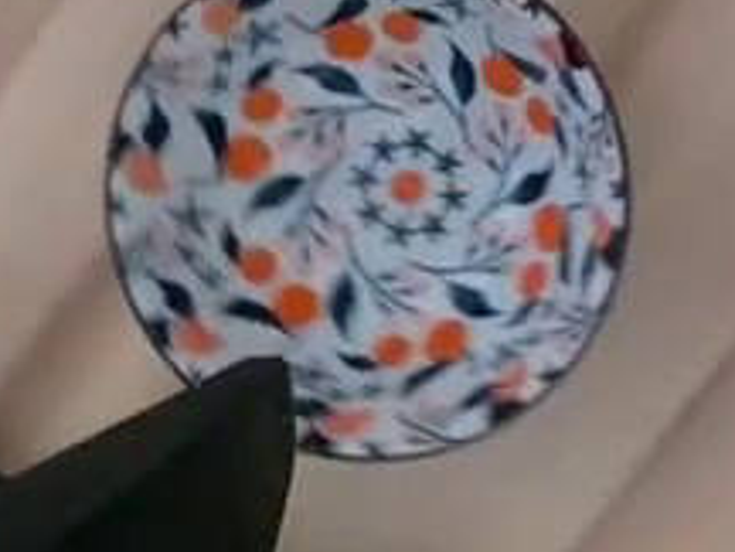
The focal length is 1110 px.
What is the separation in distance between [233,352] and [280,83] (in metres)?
0.069

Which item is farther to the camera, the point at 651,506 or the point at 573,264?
the point at 651,506

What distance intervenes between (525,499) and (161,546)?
0.237 metres

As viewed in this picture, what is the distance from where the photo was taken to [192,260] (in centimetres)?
28.4

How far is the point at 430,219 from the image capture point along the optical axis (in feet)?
0.973

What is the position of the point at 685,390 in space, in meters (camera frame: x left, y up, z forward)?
(-0.088, -0.032, 0.295)

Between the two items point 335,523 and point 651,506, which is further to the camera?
point 335,523

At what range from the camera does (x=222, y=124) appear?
0.942 feet

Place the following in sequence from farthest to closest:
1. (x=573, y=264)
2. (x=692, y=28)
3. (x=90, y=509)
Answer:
(x=692, y=28), (x=573, y=264), (x=90, y=509)

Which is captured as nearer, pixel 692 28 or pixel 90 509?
pixel 90 509

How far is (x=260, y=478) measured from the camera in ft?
0.336

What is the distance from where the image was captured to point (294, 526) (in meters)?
0.327

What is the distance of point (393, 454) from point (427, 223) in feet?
0.217

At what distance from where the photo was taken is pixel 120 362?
334mm

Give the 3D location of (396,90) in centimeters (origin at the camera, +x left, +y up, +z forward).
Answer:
(-0.9, 4.9, 29.3)

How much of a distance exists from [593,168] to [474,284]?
0.179ft

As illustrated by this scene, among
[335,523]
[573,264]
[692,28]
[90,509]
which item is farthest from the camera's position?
[335,523]

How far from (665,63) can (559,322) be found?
3.23 inches

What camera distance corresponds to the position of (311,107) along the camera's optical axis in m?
0.295

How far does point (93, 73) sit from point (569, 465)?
0.172 m

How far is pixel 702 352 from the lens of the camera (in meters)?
0.293

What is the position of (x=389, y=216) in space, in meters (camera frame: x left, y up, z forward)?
(-0.007, 0.016, 0.299)

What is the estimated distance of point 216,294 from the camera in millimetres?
287
